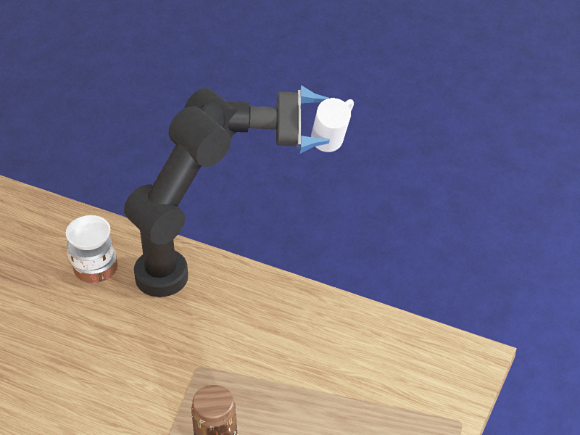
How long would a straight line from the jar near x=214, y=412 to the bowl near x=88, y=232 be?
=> About 1.8 feet
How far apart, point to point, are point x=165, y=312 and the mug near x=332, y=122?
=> About 1.6 feet
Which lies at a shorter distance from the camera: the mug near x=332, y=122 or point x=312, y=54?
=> The mug near x=332, y=122
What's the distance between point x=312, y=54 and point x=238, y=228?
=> About 2.8 feet
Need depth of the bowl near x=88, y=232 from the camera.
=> About 7.9 feet
